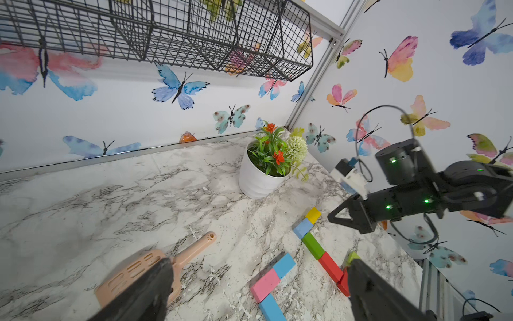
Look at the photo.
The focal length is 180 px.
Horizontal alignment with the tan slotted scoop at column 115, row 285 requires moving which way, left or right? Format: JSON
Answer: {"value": "left"}
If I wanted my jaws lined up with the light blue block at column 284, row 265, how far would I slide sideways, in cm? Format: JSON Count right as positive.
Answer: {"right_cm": 5.6}
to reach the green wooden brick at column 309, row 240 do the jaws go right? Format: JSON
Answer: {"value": true}
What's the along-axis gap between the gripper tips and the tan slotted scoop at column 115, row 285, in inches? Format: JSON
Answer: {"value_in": 3.9}
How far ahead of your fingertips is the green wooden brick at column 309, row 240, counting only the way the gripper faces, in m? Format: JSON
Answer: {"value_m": 0.276}
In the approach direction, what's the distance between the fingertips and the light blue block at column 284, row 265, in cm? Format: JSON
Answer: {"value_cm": 20.0}
